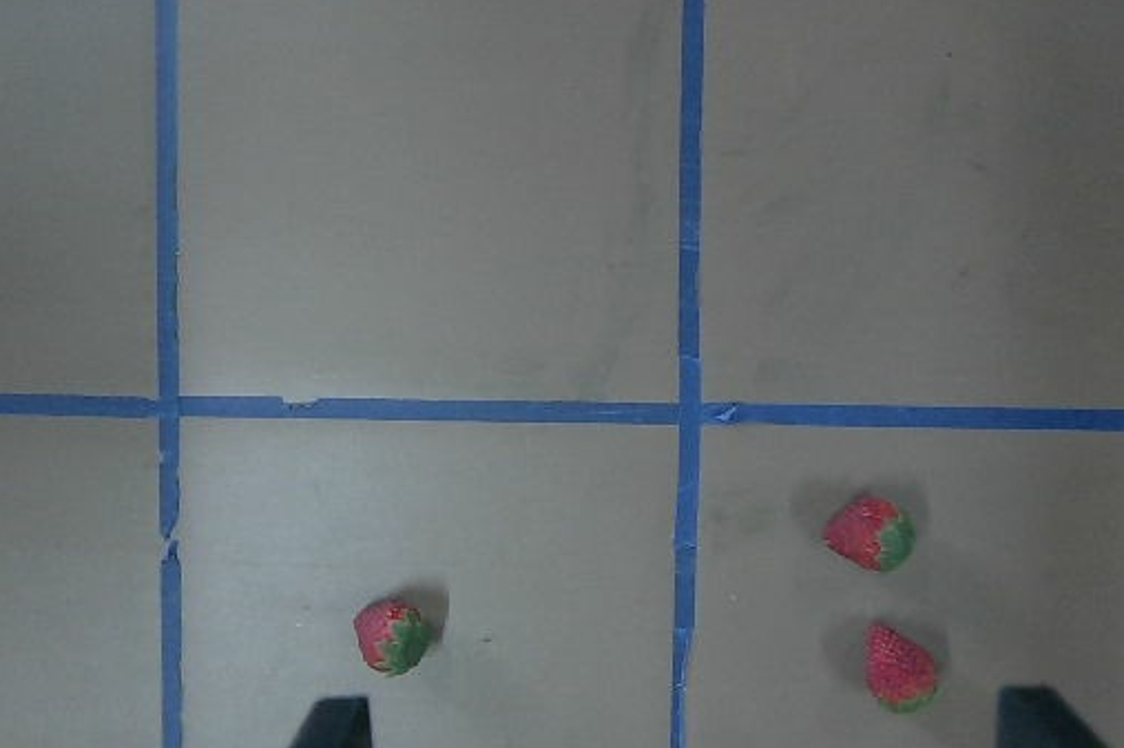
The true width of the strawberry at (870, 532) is 3.5 cm.
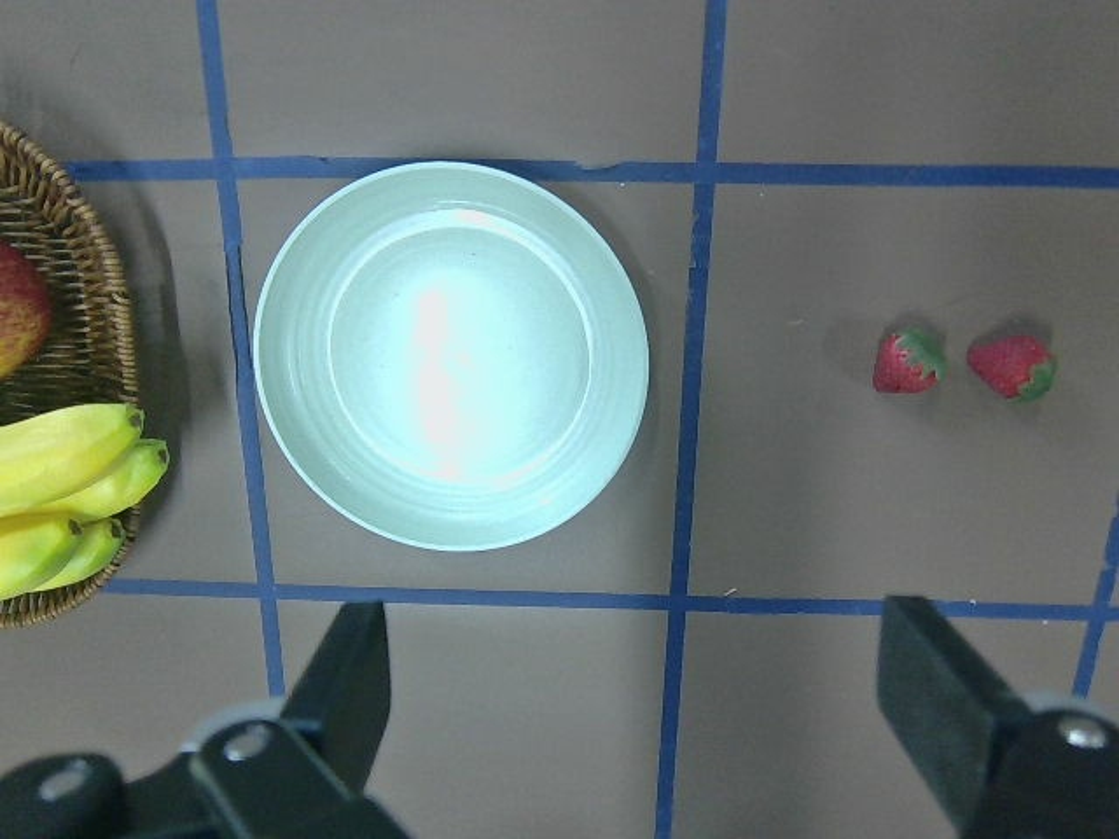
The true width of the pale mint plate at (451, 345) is 19.5 cm.
